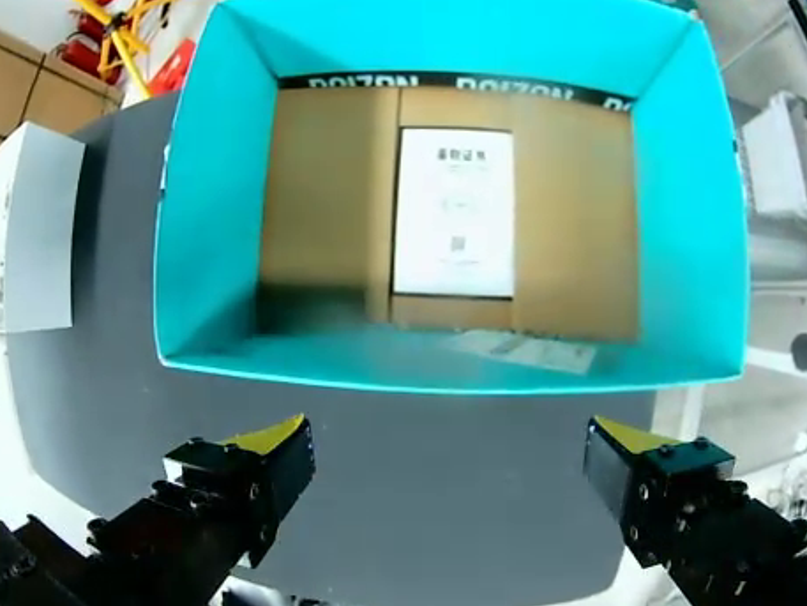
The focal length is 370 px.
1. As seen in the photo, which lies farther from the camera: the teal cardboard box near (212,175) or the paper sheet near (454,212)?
The paper sheet sits farther back.
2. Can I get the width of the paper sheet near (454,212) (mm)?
roughly 111 millimetres
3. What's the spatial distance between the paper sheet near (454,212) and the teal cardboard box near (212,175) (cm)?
Estimated: 22.1 centimetres.
